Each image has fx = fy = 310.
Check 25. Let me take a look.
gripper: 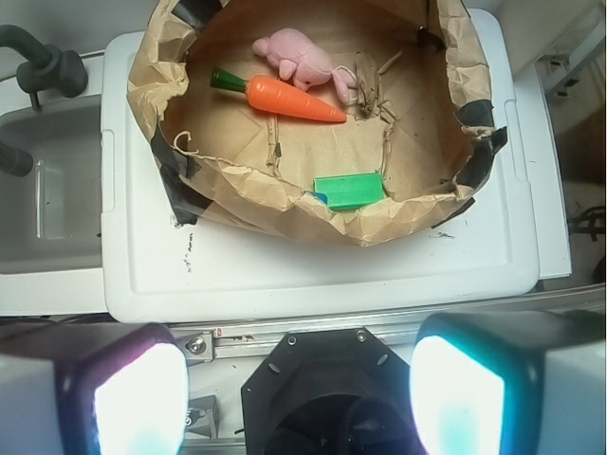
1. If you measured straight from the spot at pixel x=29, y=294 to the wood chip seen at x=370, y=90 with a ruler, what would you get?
395 mm
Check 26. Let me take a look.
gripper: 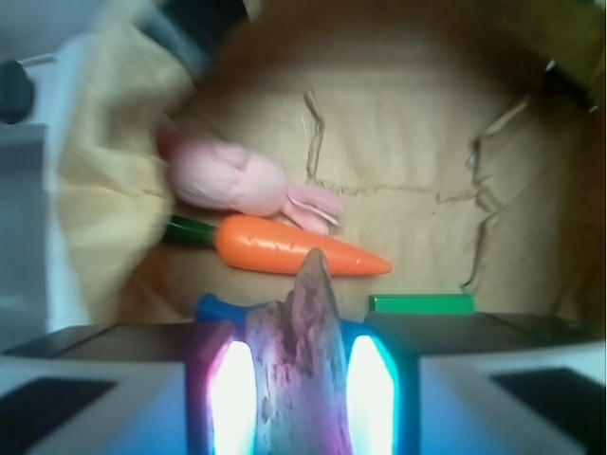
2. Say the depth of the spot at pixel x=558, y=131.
190 mm
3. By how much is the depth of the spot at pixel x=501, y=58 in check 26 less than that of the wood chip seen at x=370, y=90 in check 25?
102 mm
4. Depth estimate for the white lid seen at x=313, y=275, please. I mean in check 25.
291 mm
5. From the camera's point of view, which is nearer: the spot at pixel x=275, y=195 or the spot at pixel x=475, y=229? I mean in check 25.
The spot at pixel x=275, y=195
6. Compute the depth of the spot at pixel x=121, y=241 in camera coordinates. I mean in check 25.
297 mm
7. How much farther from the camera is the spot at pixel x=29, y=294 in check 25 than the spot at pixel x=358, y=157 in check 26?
104 mm
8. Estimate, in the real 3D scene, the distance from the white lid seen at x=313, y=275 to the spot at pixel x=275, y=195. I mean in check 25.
129 mm
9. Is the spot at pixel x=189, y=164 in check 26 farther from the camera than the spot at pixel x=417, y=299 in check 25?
No
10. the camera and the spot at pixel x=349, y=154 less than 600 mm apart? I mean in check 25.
Yes
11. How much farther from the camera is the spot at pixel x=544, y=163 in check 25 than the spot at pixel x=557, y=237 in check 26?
105 mm
